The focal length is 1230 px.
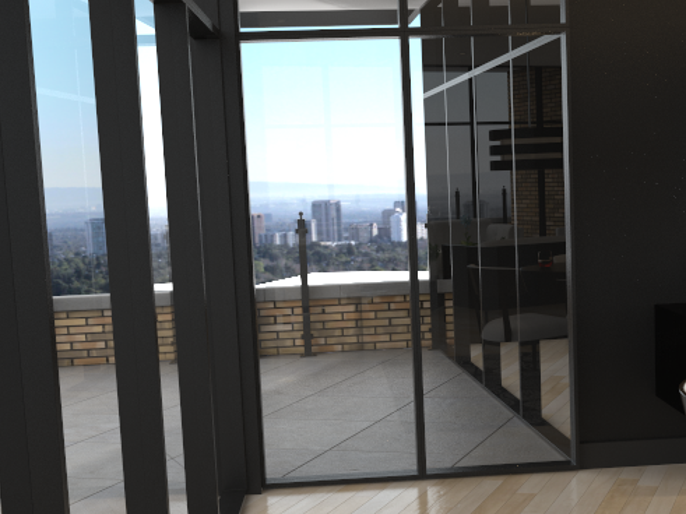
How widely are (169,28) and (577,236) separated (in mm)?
2245

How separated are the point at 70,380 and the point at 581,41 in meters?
3.66

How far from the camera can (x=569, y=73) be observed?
18.2ft

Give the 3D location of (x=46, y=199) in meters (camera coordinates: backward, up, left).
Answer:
(-2.46, 0.11, 0.57)

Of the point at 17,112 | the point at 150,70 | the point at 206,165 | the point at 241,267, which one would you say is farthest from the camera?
the point at 241,267

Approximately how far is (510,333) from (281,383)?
108 centimetres

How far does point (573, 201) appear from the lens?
5581 mm

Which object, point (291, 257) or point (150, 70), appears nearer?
point (150, 70)

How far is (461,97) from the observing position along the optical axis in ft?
18.4

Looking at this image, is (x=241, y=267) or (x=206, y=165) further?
(x=241, y=267)

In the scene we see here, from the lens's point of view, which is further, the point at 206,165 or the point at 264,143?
the point at 264,143

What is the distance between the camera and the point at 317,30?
552 cm

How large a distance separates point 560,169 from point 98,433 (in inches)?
131

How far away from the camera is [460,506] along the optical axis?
5174mm

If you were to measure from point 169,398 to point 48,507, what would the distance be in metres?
1.62

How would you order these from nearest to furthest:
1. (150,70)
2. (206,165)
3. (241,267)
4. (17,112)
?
(17,112) < (150,70) < (206,165) < (241,267)

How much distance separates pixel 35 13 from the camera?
97.0 inches

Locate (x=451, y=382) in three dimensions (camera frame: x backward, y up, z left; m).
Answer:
(-5.68, -0.58, -0.51)

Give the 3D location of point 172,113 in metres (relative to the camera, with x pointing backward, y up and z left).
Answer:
(-4.26, 0.48, 0.57)

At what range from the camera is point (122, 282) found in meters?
3.18

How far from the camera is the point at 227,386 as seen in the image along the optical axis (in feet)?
17.9

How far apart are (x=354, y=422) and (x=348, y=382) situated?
0.63ft

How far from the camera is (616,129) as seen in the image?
5.62 metres
